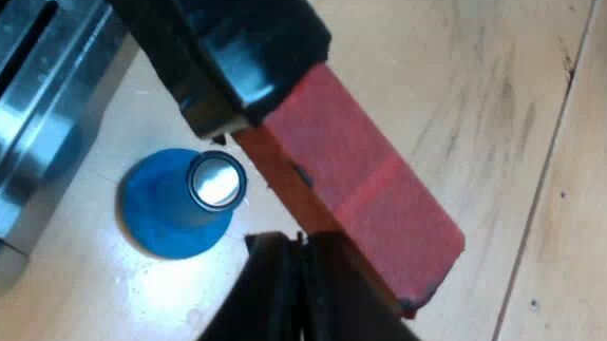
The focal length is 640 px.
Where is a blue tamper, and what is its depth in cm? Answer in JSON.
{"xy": [182, 195], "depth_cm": 24.0}
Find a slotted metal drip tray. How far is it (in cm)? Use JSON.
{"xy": [34, 50], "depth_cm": 23.4}
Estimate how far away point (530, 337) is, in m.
0.357
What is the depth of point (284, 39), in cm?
12.1
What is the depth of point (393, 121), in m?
0.355
